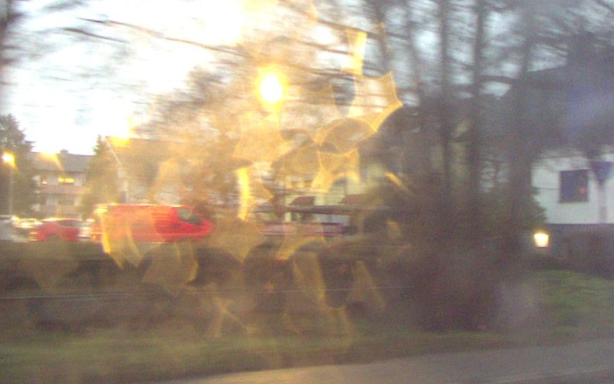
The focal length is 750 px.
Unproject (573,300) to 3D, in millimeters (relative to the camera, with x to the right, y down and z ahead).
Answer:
(5186, 2045, 14835)

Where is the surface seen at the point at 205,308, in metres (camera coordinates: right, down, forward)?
(-1.87, 2.05, 13.66)

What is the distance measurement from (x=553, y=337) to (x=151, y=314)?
6.79 m

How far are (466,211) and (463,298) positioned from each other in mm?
1623

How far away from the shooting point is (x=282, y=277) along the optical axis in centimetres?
1514

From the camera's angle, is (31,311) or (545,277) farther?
(545,277)

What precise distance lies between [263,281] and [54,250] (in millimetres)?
4019

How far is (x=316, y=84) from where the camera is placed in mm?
17028

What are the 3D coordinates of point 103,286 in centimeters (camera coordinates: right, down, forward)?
(-363, 163, 1323)

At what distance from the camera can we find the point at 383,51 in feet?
45.0

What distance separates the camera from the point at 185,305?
537 inches

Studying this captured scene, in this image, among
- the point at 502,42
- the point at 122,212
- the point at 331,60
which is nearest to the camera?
the point at 502,42

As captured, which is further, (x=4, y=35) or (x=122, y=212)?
(x=122, y=212)

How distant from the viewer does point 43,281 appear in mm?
13014

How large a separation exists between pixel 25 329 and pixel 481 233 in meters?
8.42

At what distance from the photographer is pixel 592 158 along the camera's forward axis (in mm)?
18854

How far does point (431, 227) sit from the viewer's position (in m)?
14.8

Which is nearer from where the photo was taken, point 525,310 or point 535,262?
point 525,310

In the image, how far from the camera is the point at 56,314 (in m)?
12.6

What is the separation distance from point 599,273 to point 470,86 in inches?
247

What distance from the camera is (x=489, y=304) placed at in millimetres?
14640

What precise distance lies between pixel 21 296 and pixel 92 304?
1.20 metres

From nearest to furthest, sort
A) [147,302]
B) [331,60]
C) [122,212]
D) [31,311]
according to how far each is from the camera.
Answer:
[31,311] → [147,302] → [331,60] → [122,212]
